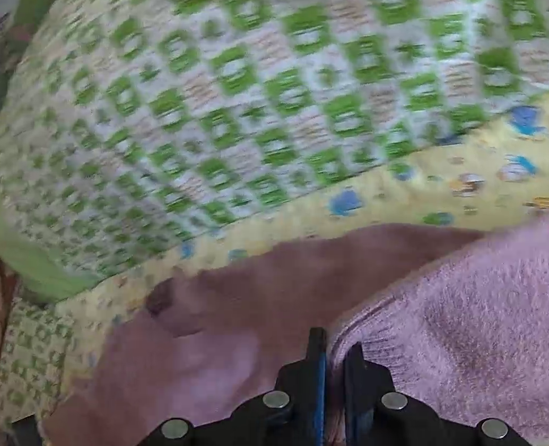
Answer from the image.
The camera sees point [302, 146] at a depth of 35.8 cm.
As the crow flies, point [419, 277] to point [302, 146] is 26.7 cm.
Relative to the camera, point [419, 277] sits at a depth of 11.5 cm.
